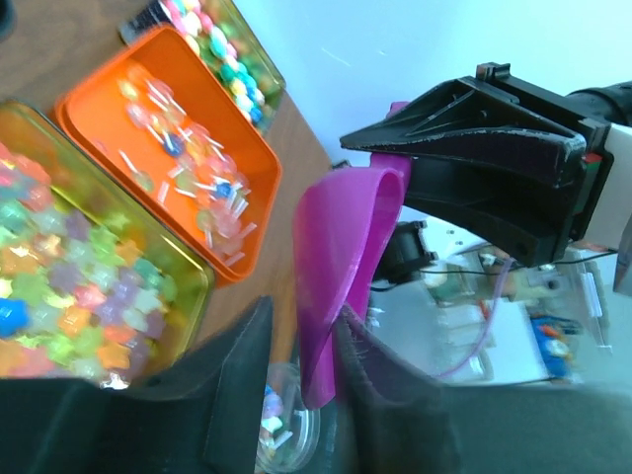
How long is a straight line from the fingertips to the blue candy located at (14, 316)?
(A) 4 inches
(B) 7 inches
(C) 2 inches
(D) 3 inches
B
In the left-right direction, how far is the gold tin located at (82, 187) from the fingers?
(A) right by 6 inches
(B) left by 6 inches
B
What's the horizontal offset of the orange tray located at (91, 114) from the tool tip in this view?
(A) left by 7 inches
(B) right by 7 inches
A
